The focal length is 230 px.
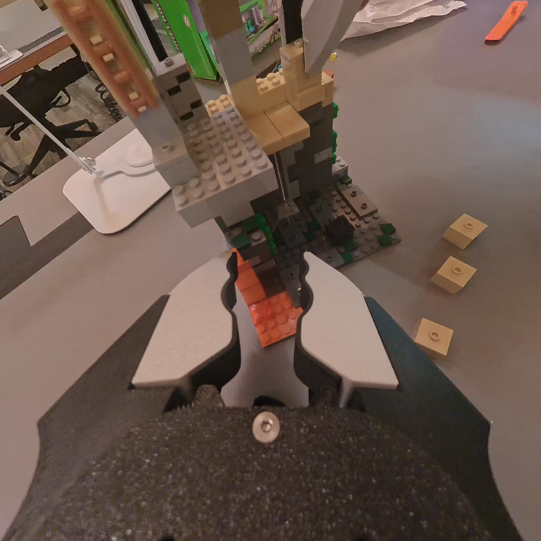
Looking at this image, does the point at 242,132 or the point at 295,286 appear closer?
the point at 242,132

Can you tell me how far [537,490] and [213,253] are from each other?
238 millimetres

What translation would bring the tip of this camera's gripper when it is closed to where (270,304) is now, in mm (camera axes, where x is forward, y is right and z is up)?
(26, 1, -34)

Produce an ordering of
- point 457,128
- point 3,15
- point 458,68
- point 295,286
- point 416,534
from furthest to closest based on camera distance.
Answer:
point 3,15, point 458,68, point 457,128, point 295,286, point 416,534

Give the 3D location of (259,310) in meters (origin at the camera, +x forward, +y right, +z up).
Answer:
(0.169, -0.008, -0.030)

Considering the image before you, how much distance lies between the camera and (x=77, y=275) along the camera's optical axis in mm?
234

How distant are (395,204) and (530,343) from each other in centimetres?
12.4

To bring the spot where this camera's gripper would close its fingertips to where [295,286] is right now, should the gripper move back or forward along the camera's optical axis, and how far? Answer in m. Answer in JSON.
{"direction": "forward", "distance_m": 0.029}

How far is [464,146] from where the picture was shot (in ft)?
0.676

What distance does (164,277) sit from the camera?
0.686 feet

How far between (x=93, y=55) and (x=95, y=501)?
120mm

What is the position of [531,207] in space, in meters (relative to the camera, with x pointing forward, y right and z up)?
(0.167, 0.192, 0.046)

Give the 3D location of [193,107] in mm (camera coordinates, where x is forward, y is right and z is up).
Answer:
(121, -41, 87)

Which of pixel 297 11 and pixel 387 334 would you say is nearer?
pixel 387 334

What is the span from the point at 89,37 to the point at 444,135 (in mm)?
272

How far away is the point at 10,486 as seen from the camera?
0.154m

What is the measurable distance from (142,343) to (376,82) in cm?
36.8

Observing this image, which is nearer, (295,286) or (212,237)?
(295,286)

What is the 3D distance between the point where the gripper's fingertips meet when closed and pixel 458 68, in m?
0.327

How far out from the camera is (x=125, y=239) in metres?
0.243

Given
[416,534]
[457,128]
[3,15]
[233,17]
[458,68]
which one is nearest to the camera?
[416,534]

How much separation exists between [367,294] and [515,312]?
85 millimetres

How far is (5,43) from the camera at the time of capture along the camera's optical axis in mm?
1000

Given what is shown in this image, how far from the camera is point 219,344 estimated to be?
0.235 feet

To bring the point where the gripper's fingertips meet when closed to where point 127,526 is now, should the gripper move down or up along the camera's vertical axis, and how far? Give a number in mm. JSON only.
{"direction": "down", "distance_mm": 50}

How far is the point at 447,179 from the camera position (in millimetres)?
194

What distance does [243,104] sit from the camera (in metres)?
0.134
